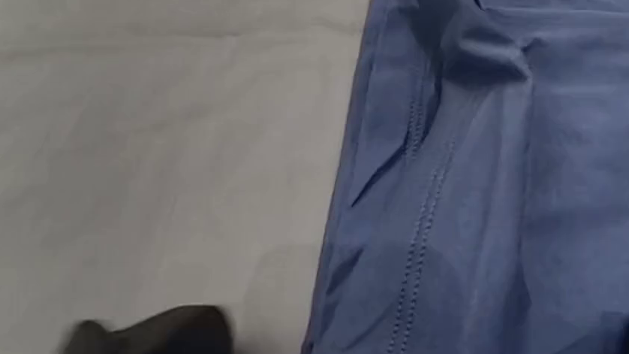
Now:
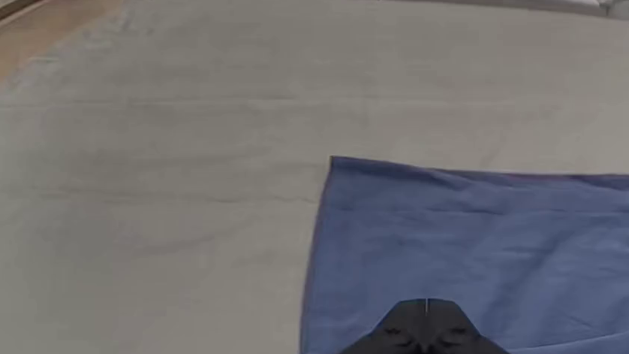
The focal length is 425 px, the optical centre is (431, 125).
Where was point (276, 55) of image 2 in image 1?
out of view
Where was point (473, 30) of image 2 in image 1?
out of view
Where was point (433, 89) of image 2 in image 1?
out of view
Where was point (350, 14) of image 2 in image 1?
out of view
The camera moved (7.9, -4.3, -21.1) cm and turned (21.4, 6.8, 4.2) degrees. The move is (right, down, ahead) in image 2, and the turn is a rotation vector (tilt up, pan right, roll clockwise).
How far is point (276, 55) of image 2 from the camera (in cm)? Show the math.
Match in image 1: out of view, so can't triangulate
Depth by eye ≈ 67.0 cm
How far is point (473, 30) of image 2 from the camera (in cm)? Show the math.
Match in image 1: out of view, so can't triangulate
Depth by eye ≈ 89.2 cm
